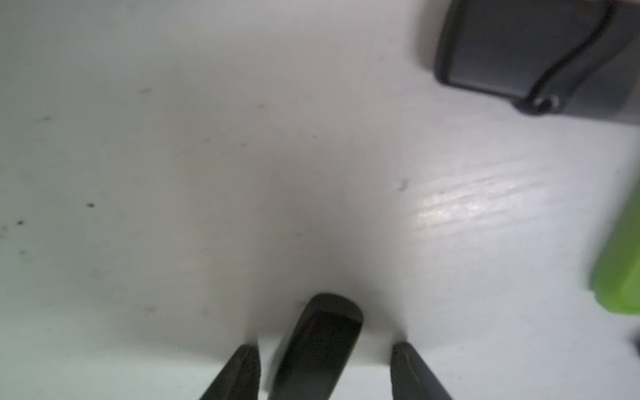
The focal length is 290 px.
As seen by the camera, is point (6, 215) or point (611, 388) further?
point (611, 388)

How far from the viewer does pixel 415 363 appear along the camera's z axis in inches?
3.22

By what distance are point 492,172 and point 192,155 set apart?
0.071 metres

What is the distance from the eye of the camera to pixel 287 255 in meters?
0.080

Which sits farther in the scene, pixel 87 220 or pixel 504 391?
pixel 504 391

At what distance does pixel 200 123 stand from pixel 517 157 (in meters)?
0.072

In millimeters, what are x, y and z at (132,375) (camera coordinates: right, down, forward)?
(-66, 57, 103)

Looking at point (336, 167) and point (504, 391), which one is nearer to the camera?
point (336, 167)

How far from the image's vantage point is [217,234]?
7.7cm

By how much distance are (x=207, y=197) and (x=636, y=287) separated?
110 mm

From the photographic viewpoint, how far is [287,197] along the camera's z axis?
0.236ft

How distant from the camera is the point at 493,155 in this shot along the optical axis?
2.52 inches

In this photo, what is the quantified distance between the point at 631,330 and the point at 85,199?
0.531 ft

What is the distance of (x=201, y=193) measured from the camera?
73 mm

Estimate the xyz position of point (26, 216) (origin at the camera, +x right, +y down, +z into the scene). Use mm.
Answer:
(-77, 4, 77)

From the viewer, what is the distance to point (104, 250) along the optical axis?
3.19 inches

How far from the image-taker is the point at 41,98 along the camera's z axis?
0.211 ft

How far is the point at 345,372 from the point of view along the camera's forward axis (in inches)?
3.89

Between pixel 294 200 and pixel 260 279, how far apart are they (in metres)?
0.026

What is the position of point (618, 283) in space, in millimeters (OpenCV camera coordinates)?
(77, 20, 71)

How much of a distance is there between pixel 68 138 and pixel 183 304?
5.0 cm
